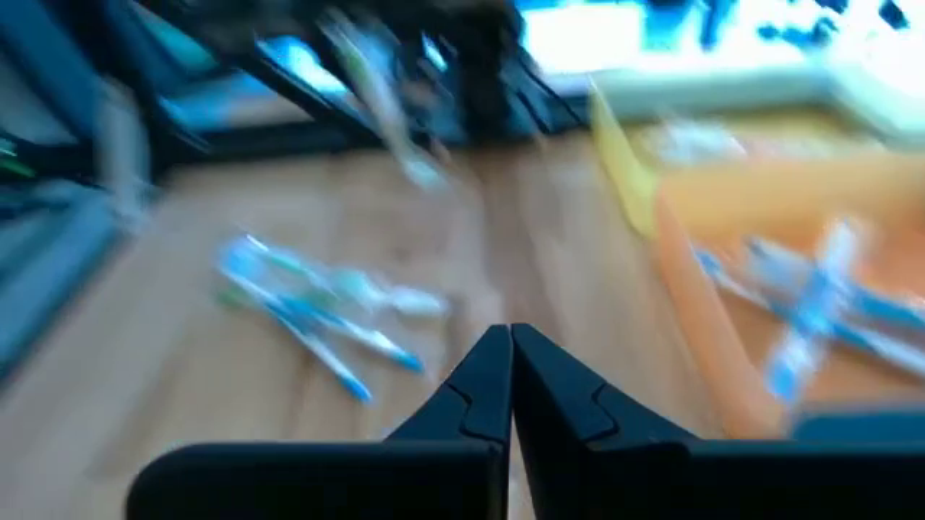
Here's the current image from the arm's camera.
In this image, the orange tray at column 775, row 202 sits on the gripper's right.
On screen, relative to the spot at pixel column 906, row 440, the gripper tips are higher.
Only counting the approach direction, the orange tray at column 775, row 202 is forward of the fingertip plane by 25 centimetres.
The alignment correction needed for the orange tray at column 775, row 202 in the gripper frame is 22 centimetres right and 3 centimetres down.
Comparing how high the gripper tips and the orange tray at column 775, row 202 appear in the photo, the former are lower.
